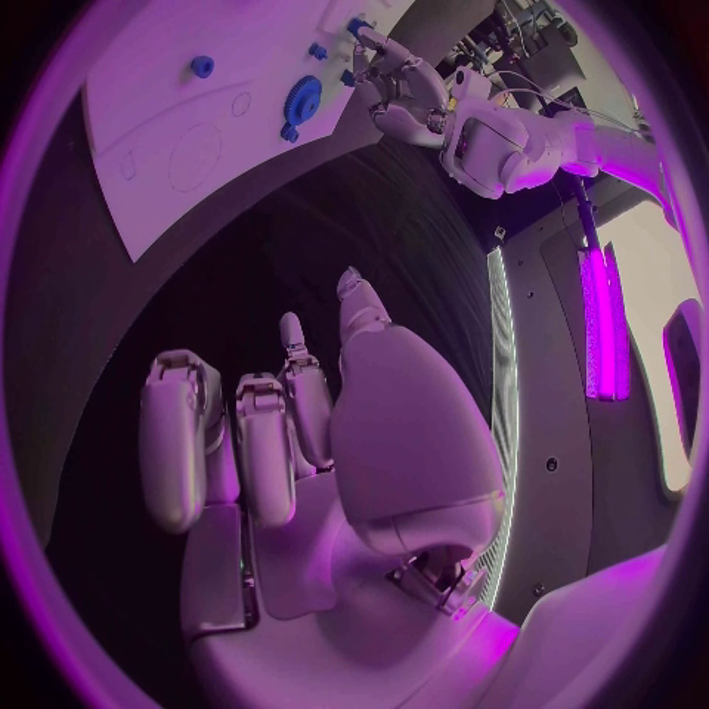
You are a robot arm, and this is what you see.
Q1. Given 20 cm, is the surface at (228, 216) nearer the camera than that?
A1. no

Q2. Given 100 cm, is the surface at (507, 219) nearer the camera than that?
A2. no

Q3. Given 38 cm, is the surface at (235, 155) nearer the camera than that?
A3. yes

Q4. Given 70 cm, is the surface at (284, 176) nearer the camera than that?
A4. yes

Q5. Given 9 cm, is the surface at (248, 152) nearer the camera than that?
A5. no

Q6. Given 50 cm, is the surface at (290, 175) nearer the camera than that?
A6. yes

